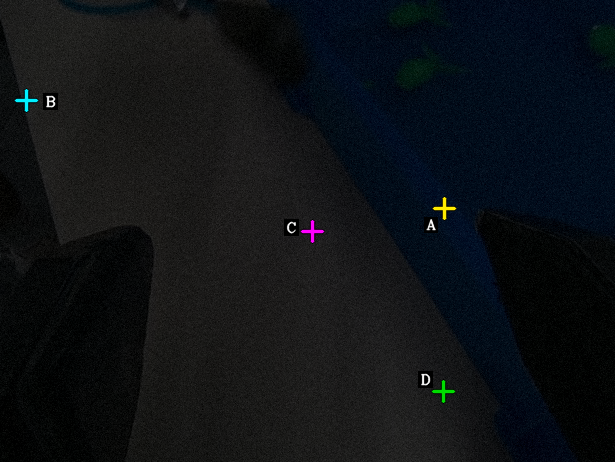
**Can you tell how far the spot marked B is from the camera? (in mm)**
372 mm

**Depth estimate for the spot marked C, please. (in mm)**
268 mm

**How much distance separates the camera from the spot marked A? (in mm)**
177 mm

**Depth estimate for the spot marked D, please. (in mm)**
218 mm

